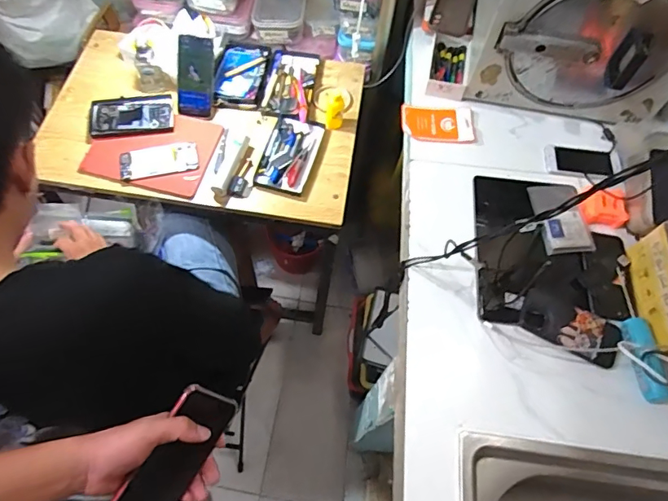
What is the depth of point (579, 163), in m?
0.899
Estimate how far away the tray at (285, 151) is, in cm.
97.6
